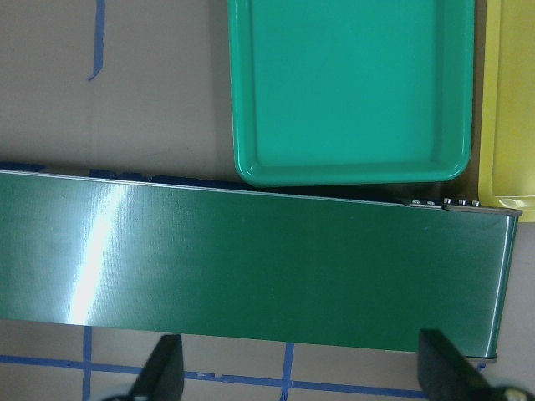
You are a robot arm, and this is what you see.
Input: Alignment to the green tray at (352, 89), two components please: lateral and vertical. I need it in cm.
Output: Go 8 cm to the right and 15 cm up.
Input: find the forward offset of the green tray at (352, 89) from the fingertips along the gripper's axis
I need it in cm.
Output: Something like 28 cm.
